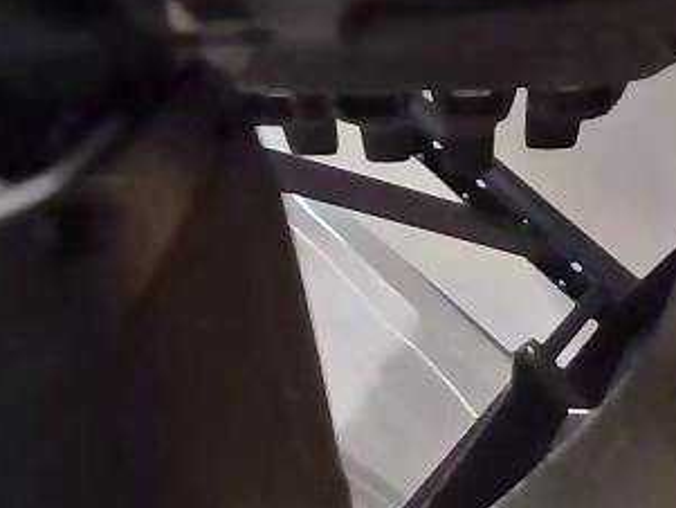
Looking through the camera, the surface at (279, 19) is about 2.4in away.
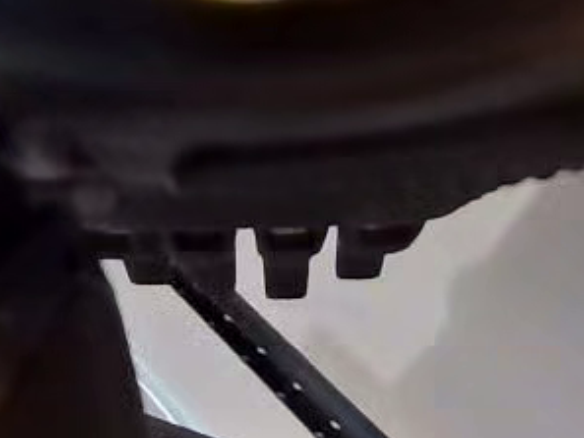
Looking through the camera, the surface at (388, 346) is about 29.1in away.
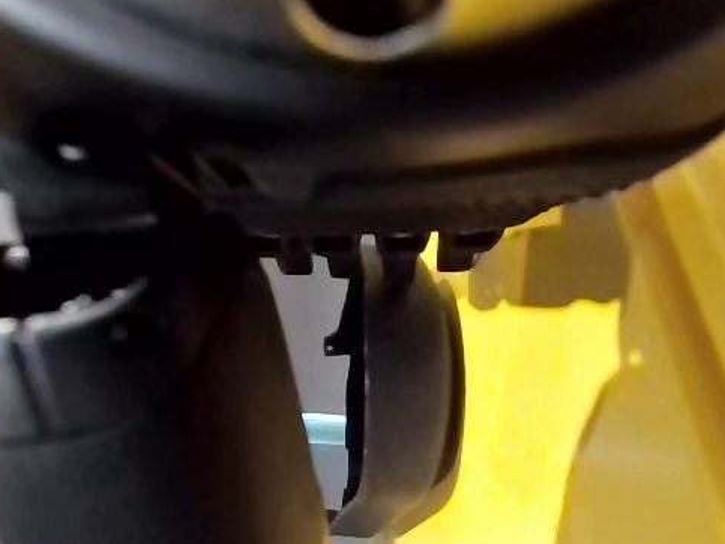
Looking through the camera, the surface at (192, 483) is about 2.1in away.
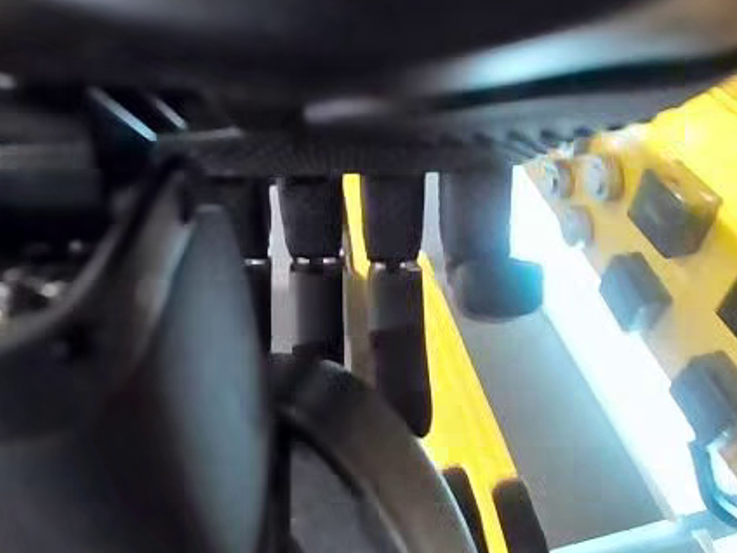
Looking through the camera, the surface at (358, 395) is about 3.9in away.
